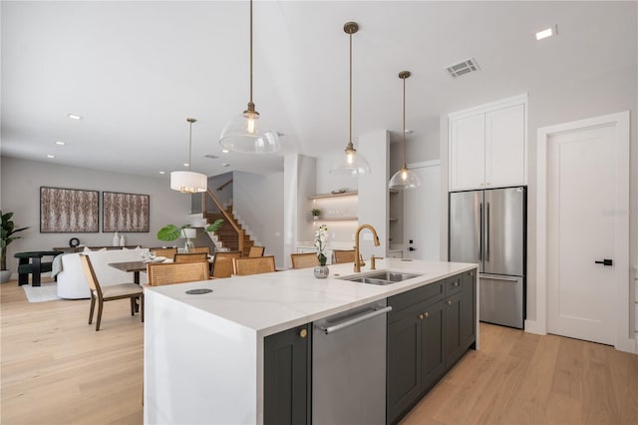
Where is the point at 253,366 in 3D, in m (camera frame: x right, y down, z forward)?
(-0.24, 0.57, 1.14)

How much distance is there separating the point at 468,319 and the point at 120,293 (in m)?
4.19

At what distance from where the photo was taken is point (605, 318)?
339 cm

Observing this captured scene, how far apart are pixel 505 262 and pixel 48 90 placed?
6091 millimetres

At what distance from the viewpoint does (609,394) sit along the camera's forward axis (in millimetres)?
2377

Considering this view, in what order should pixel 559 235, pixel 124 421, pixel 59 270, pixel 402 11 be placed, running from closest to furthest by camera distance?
pixel 124 421, pixel 402 11, pixel 559 235, pixel 59 270

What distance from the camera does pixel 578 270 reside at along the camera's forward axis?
11.7 ft

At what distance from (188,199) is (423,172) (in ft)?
27.6

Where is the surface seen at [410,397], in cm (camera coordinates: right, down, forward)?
(61, 123, 207)

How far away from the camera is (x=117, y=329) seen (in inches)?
151

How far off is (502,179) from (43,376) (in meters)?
5.26

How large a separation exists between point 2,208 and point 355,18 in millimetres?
9562

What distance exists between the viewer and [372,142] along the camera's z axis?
5523 mm

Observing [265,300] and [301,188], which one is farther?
[301,188]

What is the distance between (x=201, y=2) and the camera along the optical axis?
93.4 inches

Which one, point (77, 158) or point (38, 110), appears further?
point (77, 158)

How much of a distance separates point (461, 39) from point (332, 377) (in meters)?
2.93

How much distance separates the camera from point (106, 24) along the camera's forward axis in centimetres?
261

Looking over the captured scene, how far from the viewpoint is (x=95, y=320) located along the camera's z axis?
4.21m

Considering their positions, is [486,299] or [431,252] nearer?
[486,299]

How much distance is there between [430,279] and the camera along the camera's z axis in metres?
2.34

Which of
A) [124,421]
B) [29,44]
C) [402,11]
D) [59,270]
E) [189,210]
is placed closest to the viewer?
[124,421]

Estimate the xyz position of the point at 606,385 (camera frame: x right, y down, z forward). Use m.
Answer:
(2.31, 1.39, 2.50)
